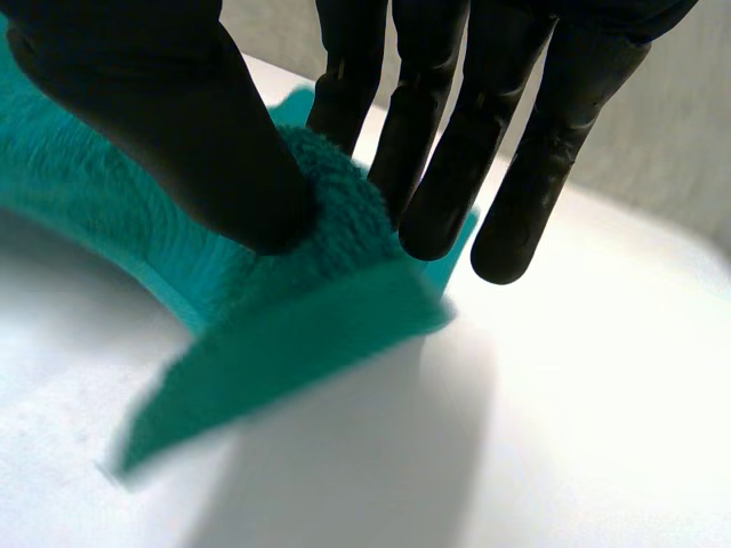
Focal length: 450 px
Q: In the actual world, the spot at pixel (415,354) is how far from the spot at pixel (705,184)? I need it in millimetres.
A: Around 551 mm.
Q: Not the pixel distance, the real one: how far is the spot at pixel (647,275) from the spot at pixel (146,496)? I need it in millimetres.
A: Around 439 mm.
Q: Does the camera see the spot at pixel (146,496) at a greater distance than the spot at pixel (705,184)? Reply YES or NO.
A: NO.
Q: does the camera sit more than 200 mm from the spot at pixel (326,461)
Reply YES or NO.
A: NO.
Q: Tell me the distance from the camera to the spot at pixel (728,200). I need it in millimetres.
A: Around 565 mm.
